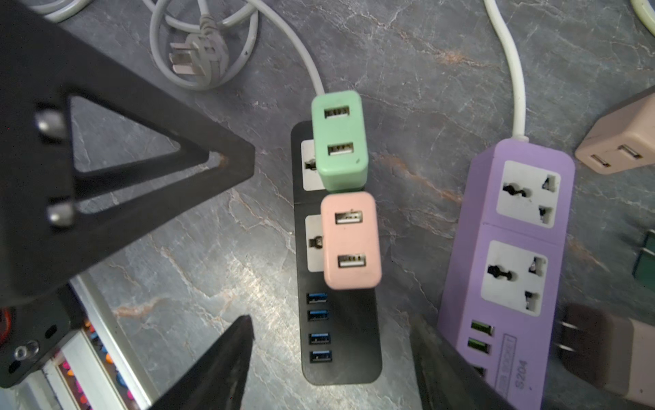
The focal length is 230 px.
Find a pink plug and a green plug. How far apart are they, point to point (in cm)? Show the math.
Pink plug: pixel (350, 241), depth: about 10.4 cm
Green plug: pixel (340, 142), depth: about 11.2 cm
Difference in the image plane: about 4.4 cm
Depth difference = 11.2 - 10.4 = 0.8 cm
Straight-line distance = sqrt(difference in the image plane^2 + depth difference^2) = sqrt(4.4^2 + 0.8^2) = 4.5 cm
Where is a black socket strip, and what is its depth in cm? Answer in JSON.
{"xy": [340, 369], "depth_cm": 13.7}
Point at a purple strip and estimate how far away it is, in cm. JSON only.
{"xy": [510, 248], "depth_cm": 14.0}
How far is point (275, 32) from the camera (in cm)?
21.6
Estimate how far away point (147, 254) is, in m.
0.192
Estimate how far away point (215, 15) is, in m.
0.225
